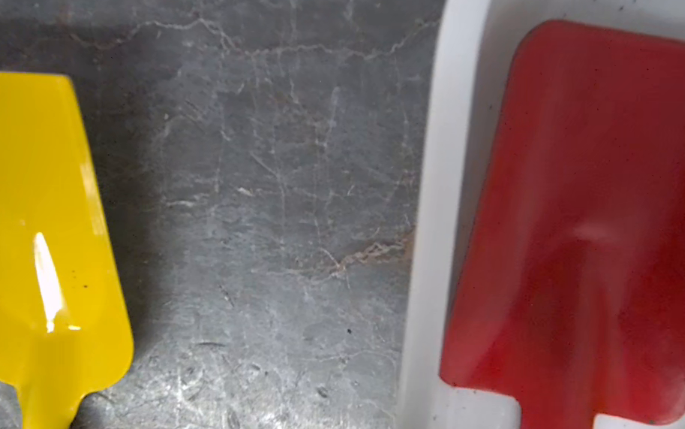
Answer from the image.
[INFO] farther item, the point at (262,16) vs the point at (636,66): the point at (262,16)
[INFO] point-to-point distance the red shovel at (617,229)–the point at (298,170): 8.5 cm
[INFO] the red shovel at (617,229) or the point at (259,41) farther away: the point at (259,41)
[INFO] nearer item, the point at (620,237) vs the point at (326,280): the point at (620,237)
